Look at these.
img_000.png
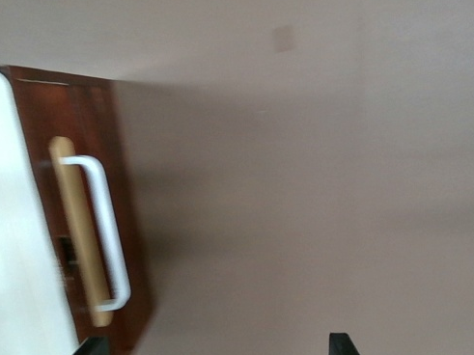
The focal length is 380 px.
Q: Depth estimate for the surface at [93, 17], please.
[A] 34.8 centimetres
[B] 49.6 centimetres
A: [B] 49.6 centimetres
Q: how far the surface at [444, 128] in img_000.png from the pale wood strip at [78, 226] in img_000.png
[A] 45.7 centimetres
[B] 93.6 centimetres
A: [A] 45.7 centimetres
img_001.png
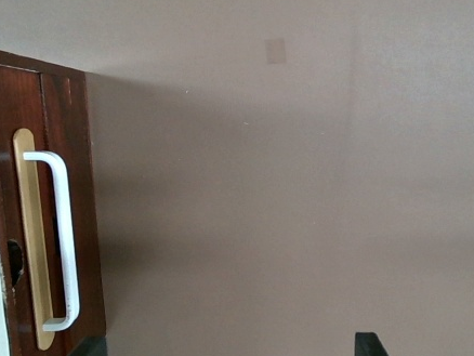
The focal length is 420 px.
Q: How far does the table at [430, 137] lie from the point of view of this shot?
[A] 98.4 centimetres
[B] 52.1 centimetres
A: [B] 52.1 centimetres
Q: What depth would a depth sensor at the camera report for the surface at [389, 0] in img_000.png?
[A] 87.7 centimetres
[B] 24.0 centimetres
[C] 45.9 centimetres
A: [C] 45.9 centimetres
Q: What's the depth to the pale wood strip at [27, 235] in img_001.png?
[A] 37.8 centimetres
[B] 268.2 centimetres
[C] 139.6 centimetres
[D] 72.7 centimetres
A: [A] 37.8 centimetres
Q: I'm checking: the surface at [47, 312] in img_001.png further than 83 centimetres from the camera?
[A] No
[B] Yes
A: [A] No
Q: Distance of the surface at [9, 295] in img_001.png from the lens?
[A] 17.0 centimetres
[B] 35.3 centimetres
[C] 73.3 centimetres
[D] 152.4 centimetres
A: [B] 35.3 centimetres
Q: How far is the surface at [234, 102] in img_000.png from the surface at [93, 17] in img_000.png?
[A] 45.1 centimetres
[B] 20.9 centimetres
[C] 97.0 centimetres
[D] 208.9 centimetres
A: [B] 20.9 centimetres
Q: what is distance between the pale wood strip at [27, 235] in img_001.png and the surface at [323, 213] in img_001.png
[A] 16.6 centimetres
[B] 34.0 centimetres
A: [B] 34.0 centimetres
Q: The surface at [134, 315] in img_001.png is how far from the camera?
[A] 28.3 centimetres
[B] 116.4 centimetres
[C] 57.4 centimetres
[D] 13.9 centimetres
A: [C] 57.4 centimetres
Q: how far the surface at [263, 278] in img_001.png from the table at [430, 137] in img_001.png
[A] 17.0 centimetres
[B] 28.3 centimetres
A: [B] 28.3 centimetres
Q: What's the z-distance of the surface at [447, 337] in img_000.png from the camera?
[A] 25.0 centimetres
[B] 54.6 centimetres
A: [B] 54.6 centimetres
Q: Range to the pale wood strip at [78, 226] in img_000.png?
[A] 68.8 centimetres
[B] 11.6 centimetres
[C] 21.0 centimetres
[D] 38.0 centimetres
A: [D] 38.0 centimetres
